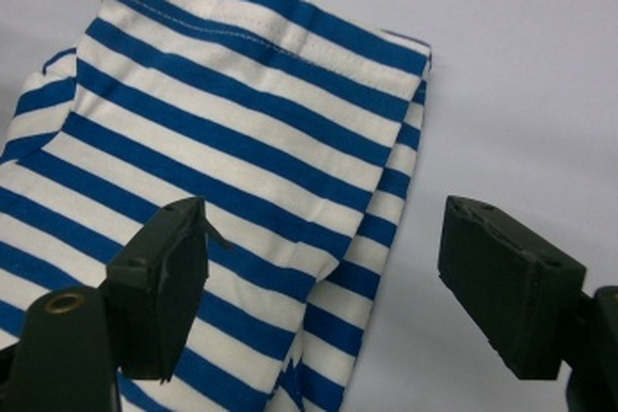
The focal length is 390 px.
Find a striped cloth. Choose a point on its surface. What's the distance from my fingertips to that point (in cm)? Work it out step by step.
Where the fingertips would meet: pixel (322, 220), depth ≈ 11.2 cm
Striped cloth: pixel (222, 96), depth ≈ 14.2 cm
Forward = object depth − fingertip depth = 14.2 − 11.2 = 3.0 cm
Right of the fingertips ≈ -3.4 cm
Down from the fingertips ≈ -4.4 cm
Total distance = √(forward² + right² + down²) = √(3.0² + (-3.4)² + (-4.4)²) = 6.3 cm
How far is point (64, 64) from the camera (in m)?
0.148
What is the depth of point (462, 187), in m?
0.143
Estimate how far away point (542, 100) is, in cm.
14.8
